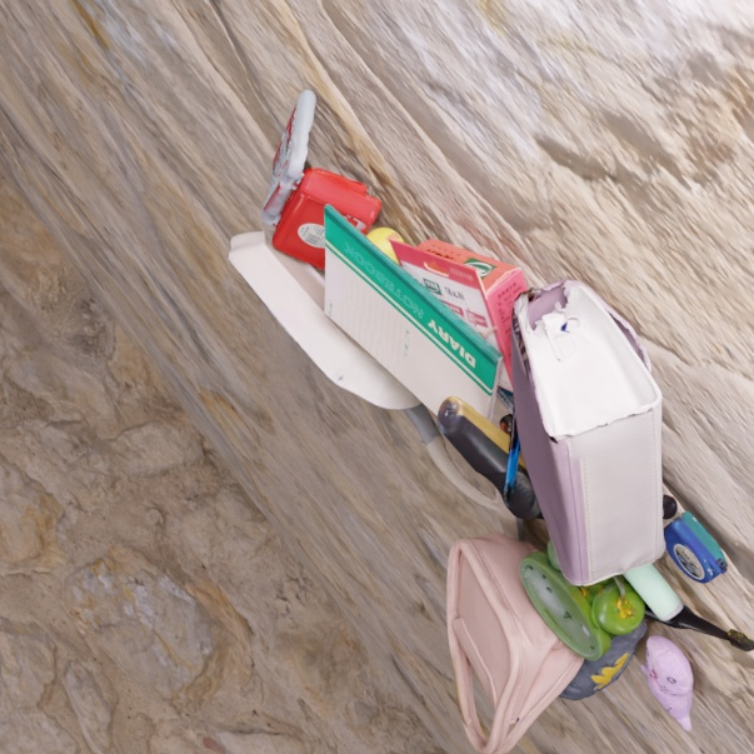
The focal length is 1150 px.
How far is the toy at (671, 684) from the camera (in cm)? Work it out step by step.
Edge pixels: (656, 635), (689, 731)
Actual size across the view ≈ 10.0 cm
Apparent size = √((689 - 656)² + (731 - 635)²) = 102 px
Depth = focal length × actual size / apparent size = 1150 × 10.0 / 102 = 112.7 cm
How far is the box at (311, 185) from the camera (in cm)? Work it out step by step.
Edge pixels: (297, 99), (373, 224)
Actual size across the view ≈ 14.0 cm
Apparent size = √((373 - 297)² + (224 - 99)²) = 146 px
Depth = focal length × actual size / apparent size = 1150 × 14.0 / 146 = 110.3 cm
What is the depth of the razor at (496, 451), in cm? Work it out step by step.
Edge pixels: (441, 404), (542, 517)
Actual size across the view ≈ 13.0 cm
Apparent size = √((542 - 441)² + (517 - 404)²) = 152 px
Depth = focal length × actual size / apparent size = 1150 × 13.0 / 152 = 98.4 cm
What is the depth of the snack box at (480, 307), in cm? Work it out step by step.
Edge pixels: (390, 242), (509, 384)
Actual size across the view ≈ 15.3 cm
Apparent size = √((509 - 390)² + (384 - 242)²) = 185 px
Depth = focal length × actual size / apparent size = 1150 × 15.3 / 185 = 95.1 cm
